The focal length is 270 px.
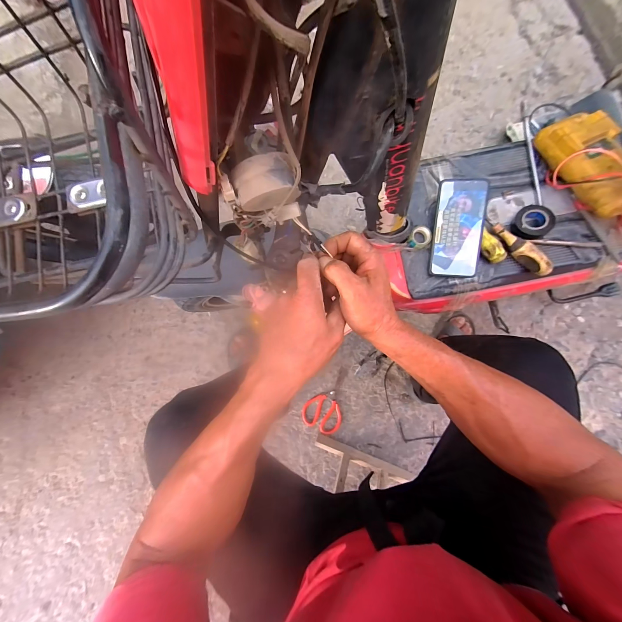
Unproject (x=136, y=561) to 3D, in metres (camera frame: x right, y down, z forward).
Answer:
(-0.170, 0.244, 0.260)

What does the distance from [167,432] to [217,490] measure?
5.40 inches

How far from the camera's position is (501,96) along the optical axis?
2.877ft

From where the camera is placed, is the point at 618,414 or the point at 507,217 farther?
the point at 618,414

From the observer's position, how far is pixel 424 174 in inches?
19.59

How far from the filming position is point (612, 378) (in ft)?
2.575

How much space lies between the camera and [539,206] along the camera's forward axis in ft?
1.517

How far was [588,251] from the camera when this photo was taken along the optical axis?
47.5 cm

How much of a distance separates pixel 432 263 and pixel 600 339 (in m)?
0.761

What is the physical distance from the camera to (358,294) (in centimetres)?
26.9

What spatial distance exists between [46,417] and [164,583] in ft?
3.325

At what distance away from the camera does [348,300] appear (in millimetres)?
274

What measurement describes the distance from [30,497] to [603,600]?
1379 mm

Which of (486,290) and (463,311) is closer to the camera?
(486,290)

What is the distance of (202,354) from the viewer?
34.26 inches

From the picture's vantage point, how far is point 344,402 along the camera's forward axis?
826 mm

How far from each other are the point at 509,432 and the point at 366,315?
0.182 meters

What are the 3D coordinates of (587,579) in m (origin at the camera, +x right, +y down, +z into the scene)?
(0.194, 0.189, 0.188)

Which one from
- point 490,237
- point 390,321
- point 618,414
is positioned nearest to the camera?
point 390,321

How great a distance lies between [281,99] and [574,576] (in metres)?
0.387

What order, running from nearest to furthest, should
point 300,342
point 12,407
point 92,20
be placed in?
point 92,20
point 300,342
point 12,407

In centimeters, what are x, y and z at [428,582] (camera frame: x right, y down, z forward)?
(10.2, 23.5, 23.3)

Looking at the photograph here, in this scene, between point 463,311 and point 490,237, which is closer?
point 490,237
